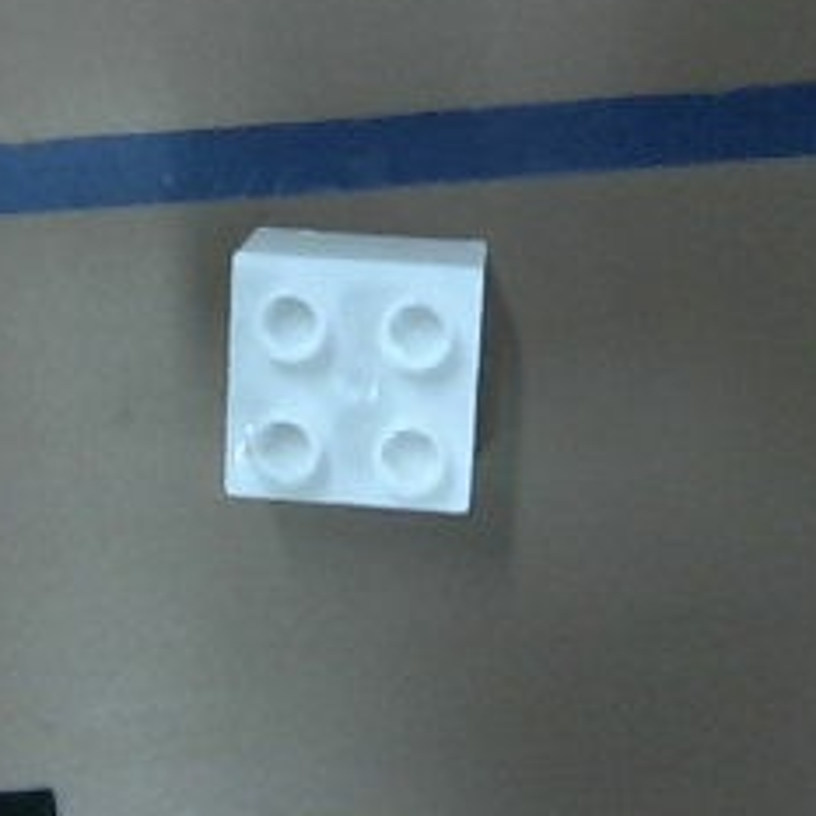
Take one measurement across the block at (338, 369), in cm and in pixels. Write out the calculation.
True size ≈ 3.1 cm
Endpoints: (230, 363), (478, 378)
Apparent size = √((478 − 230)² + (378 − 363)²) = 248 px
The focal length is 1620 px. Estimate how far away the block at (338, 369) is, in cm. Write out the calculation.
Depth = focal length × true size / apparent size = 1620 × 3.1 / 248 = 20.2 cm
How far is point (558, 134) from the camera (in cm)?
21.9
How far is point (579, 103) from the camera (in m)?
0.22
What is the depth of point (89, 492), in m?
0.23
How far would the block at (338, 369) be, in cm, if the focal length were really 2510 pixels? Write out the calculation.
Depth = focal length × true size / apparent size = 2510 × 3.1 / 248 = 31.4 cm
